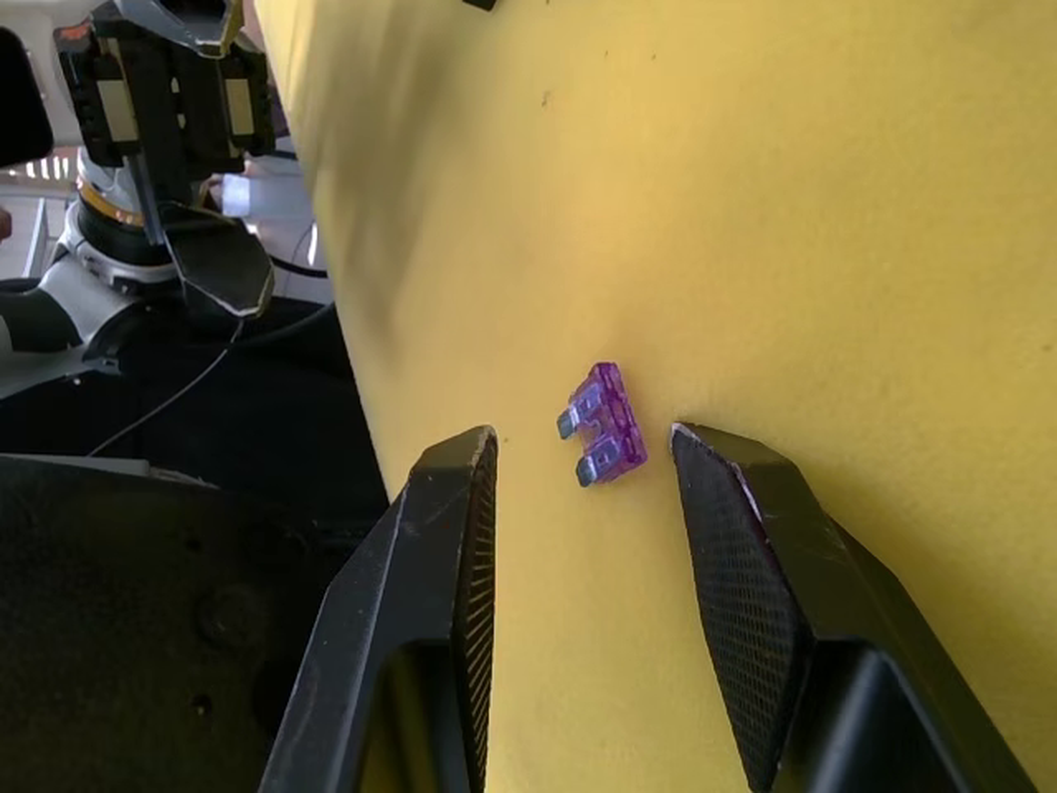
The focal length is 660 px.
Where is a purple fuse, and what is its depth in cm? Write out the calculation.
Pixel: (601, 427)
Edges: (583, 382), (615, 477)
Apparent span = √((615 - 583)² + (477 - 382)²) = 100 px
True span ≈ 1.7 cm
Depth = focal length · true span / apparent span = 660 · 1.7 / 100 = 11.2 cm
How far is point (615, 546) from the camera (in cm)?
11.5
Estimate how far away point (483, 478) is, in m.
0.084
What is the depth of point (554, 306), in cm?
13.2
